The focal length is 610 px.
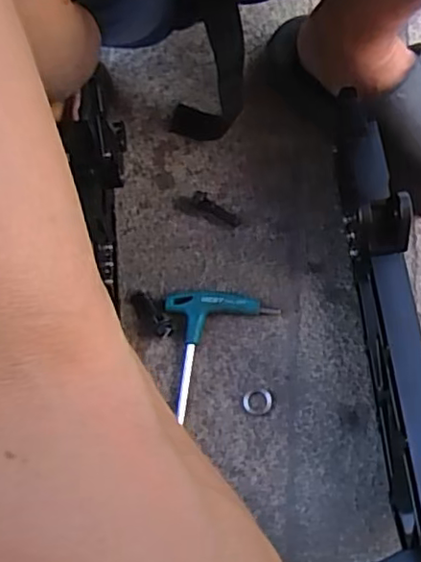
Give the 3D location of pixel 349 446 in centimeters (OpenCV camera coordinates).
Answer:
(11.5, 13.6, 48.6)

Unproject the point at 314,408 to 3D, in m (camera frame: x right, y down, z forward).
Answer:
(0.088, 0.108, 0.502)

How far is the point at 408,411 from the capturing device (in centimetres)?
39.3

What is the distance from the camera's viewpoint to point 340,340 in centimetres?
51.5

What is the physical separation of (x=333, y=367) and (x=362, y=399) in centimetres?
3.6

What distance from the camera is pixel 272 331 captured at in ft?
1.727

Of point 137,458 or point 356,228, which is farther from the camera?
point 356,228

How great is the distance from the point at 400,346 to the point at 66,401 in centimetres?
29.9

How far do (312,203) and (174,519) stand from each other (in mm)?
430

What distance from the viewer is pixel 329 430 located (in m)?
0.494

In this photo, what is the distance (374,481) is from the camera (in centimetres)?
47.2

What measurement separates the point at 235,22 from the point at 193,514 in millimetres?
414

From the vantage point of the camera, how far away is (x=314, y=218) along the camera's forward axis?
0.555 metres

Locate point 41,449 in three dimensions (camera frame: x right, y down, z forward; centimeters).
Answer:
(-4.4, 4.4, 16.1)

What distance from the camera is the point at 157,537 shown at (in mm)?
161

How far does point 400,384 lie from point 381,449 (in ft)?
0.339

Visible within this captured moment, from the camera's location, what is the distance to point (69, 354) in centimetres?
17.3

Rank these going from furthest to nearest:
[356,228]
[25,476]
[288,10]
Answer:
[288,10] → [356,228] → [25,476]

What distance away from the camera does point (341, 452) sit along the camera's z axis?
1.596 ft

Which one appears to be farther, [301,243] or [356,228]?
[301,243]

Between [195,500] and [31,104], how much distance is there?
0.389 feet

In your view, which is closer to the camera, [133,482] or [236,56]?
[133,482]

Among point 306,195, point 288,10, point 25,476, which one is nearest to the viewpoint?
point 25,476
